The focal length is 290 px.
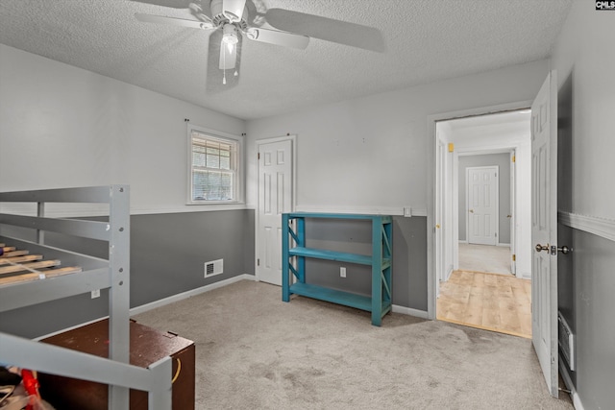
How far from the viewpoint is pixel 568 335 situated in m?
1.89

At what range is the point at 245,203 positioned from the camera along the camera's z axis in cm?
459

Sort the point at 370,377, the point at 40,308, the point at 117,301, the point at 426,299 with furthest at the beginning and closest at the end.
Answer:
the point at 426,299
the point at 40,308
the point at 370,377
the point at 117,301

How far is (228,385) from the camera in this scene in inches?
78.7

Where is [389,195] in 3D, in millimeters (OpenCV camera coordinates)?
(952, -111, 3369)

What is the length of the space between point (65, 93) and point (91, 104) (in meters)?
0.21

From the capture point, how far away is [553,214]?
1.86m

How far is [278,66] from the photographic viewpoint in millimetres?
2771

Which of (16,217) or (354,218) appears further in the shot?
(354,218)

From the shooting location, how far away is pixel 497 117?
163 inches

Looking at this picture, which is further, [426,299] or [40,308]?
[426,299]

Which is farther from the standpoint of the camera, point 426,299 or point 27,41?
point 426,299

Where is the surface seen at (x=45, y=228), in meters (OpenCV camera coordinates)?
(-1.15, 0.10, 1.28)

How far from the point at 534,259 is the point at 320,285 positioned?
2.32m

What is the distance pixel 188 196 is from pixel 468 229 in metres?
7.35

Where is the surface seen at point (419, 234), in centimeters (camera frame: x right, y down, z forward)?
(122, 33, 318)

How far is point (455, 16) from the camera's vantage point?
202 centimetres

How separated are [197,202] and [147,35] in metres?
2.10

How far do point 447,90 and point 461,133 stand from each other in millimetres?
2412

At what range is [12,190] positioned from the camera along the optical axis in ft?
7.80

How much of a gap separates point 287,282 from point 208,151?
2.14 m

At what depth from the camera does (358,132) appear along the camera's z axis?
357 cm

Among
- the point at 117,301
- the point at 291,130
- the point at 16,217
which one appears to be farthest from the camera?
the point at 291,130
